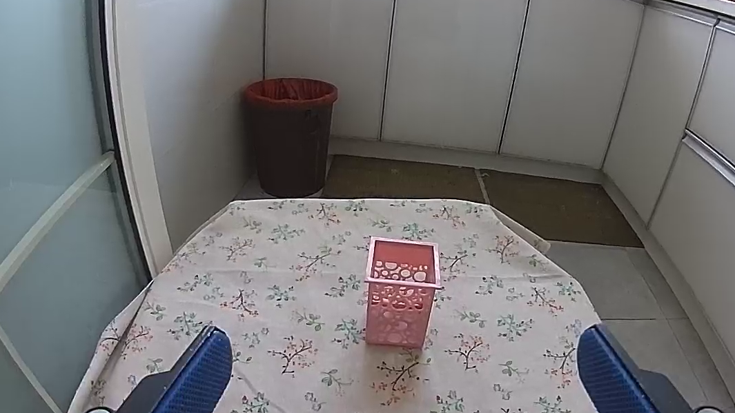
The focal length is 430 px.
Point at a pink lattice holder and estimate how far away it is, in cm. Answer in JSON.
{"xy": [390, 314], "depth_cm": 44.5}
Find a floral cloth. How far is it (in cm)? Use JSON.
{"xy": [493, 394], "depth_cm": 42.8}
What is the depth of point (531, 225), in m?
1.23
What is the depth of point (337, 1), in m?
1.15
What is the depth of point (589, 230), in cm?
123.8
